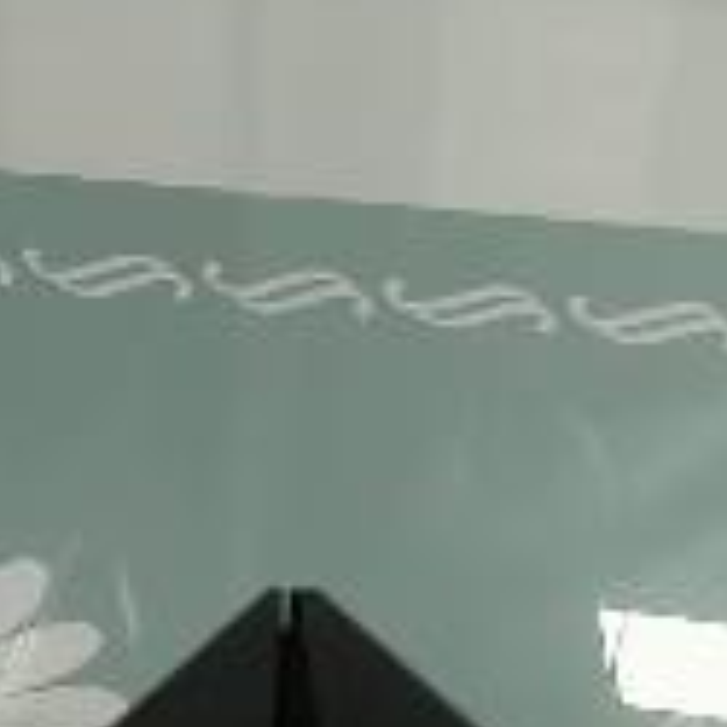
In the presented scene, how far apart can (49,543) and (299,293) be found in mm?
86

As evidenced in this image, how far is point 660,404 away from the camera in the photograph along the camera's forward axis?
283 millimetres

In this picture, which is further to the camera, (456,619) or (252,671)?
(456,619)

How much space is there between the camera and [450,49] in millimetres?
253

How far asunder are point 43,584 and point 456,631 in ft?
0.32

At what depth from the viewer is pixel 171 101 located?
257 millimetres

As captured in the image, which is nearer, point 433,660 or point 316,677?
point 316,677

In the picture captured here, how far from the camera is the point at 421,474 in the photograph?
29.2 cm

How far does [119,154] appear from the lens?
0.26 meters

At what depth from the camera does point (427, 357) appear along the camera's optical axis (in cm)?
27.9

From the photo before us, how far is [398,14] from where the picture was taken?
250 millimetres

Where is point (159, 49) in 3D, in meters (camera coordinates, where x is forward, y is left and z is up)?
(0.252, 0.039, 0.060)

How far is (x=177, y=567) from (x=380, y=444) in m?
0.06

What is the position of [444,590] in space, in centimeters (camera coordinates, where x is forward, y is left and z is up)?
(30.5, -1.8, -5.2)

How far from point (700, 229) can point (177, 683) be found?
0.508 ft

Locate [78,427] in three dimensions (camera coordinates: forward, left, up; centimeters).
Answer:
(28.8, 6.2, -1.4)

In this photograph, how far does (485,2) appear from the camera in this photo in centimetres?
24.9

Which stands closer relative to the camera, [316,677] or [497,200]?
[316,677]

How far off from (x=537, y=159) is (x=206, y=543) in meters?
0.11

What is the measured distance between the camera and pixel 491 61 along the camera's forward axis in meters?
0.25

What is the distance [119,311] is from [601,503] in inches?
4.40
